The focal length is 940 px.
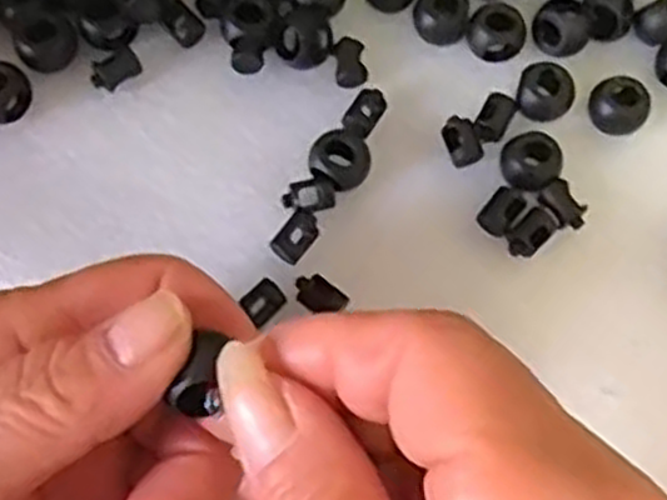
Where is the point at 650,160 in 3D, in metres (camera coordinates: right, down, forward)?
(0.094, -0.027, 0.279)

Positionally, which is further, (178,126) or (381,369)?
(178,126)

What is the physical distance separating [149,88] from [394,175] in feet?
0.26

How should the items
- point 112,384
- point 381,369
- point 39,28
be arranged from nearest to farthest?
point 381,369, point 112,384, point 39,28

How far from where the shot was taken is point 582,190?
272 mm

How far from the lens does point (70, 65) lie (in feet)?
0.91

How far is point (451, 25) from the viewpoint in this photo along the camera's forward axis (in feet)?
0.93

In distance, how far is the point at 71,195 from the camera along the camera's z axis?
0.890 feet

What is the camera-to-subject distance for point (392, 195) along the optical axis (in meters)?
0.27

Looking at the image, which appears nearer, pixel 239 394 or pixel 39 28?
pixel 239 394

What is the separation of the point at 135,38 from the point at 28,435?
144 mm

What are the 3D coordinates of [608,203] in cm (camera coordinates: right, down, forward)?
(8.0, -1.4, 27.2)

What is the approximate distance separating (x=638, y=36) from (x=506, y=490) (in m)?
0.20

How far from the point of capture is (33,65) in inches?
10.77

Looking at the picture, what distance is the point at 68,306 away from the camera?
194 millimetres

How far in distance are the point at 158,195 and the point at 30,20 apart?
0.06m

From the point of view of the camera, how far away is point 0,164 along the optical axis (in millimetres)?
272

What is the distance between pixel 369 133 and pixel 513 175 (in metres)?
0.04

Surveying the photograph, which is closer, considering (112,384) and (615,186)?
(112,384)

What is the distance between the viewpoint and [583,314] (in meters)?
0.26

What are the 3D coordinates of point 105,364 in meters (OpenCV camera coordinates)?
(-0.044, 0.022, 0.181)

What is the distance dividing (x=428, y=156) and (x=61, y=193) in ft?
0.35

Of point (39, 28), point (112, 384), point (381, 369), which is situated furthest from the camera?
point (39, 28)
